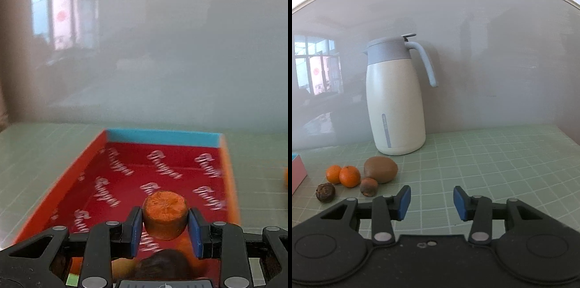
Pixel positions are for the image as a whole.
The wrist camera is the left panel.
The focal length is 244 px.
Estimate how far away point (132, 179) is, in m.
0.331
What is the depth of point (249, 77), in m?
0.458
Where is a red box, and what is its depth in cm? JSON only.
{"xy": [114, 164], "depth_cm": 36.4}
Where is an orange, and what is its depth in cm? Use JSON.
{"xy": [165, 216], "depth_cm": 12.5}
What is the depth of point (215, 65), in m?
0.462
